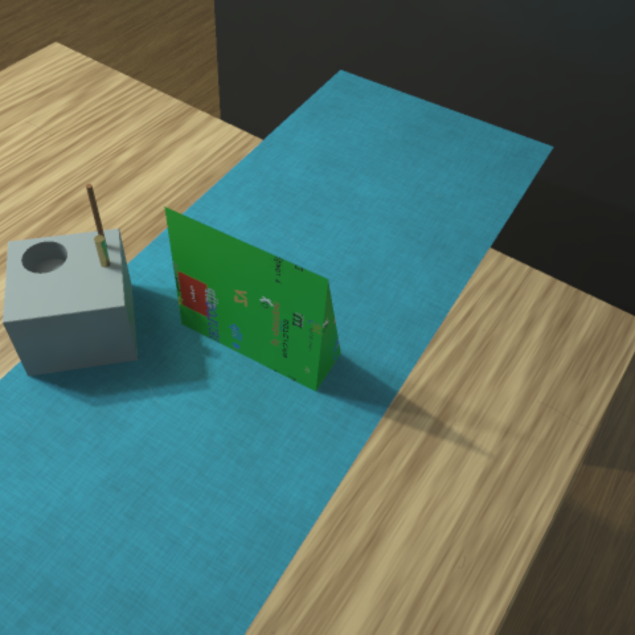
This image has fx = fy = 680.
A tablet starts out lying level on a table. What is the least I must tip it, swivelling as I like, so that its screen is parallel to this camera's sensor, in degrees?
39 deg.
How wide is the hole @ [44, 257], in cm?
3.3 cm.
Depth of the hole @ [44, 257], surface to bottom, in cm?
1.9 cm.
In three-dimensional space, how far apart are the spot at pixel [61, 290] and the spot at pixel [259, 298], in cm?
14.2 cm.
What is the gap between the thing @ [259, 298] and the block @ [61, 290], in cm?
3.7 cm.
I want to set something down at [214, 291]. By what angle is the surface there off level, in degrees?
90 deg.
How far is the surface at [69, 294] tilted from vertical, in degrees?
90 deg.
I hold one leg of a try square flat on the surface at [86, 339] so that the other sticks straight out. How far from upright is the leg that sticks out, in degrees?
90 deg.
